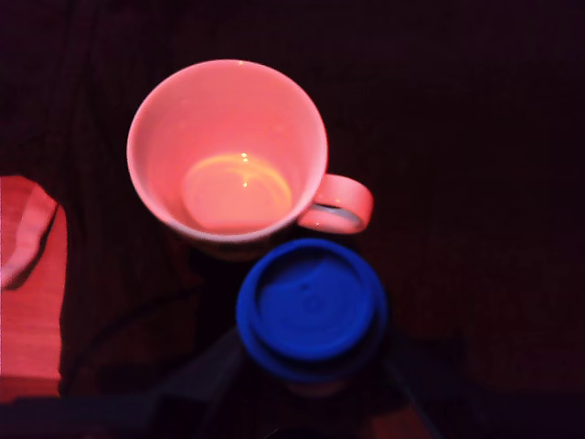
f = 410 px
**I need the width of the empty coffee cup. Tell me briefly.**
About 8.1 centimeters, judging by the image.

